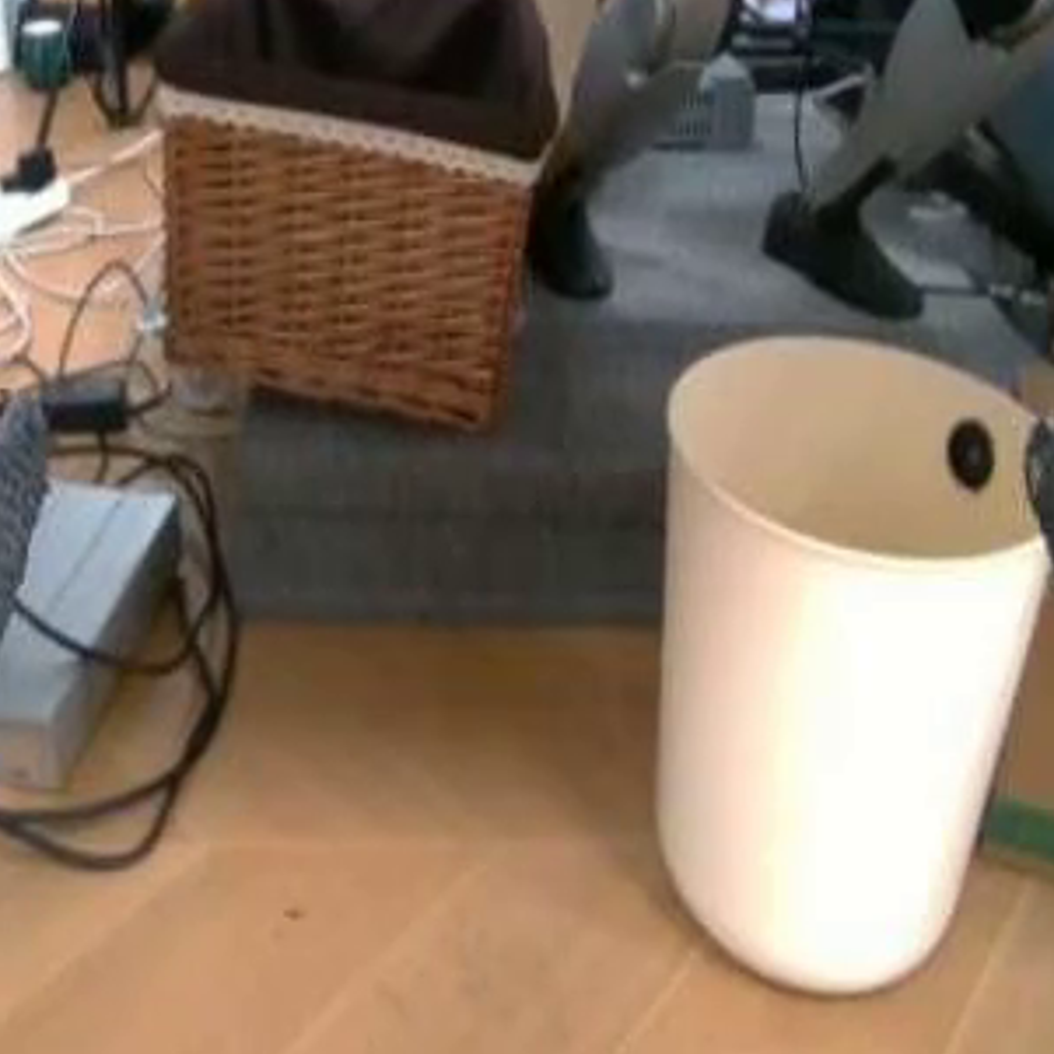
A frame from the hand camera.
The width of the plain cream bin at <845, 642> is 0.200 m.
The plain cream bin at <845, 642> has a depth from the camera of 0.594 m.
